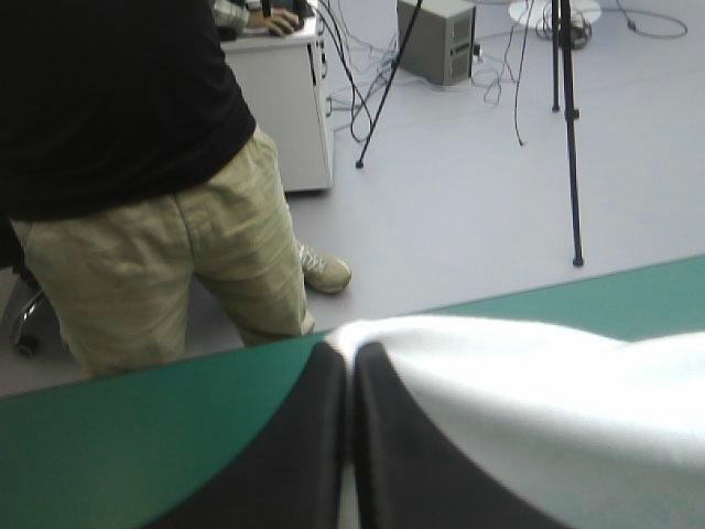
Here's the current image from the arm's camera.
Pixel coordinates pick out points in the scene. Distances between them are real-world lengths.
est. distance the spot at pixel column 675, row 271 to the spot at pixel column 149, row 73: 561 mm
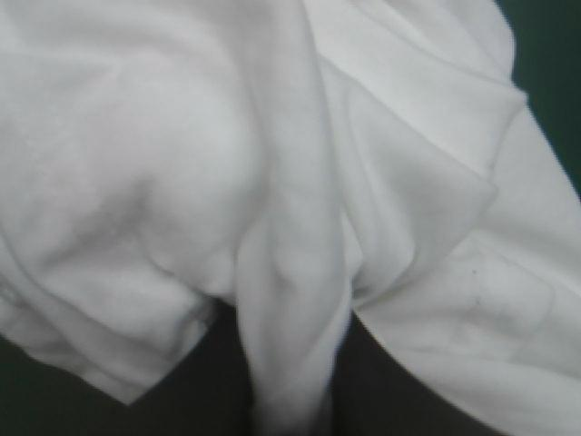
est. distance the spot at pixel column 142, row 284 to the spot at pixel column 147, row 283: 1 mm
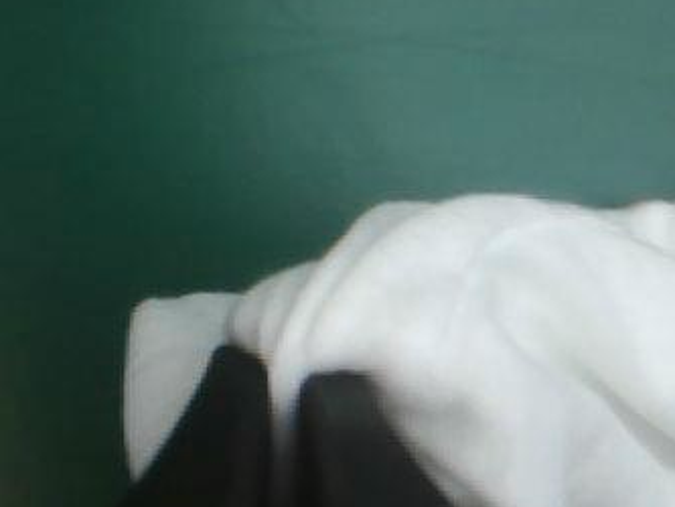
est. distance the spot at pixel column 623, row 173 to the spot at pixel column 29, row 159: 137 mm
